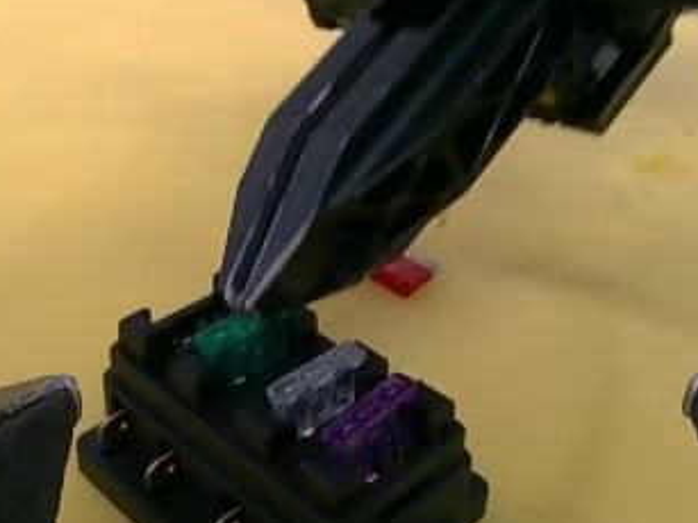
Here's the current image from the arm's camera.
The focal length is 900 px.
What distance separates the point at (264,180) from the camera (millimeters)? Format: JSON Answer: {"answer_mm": 159}
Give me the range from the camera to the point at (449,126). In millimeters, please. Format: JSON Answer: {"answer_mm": 151}
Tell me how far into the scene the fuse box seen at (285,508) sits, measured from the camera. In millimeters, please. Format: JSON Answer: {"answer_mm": 142}
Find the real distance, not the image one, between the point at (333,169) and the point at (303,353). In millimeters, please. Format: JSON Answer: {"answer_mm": 34}
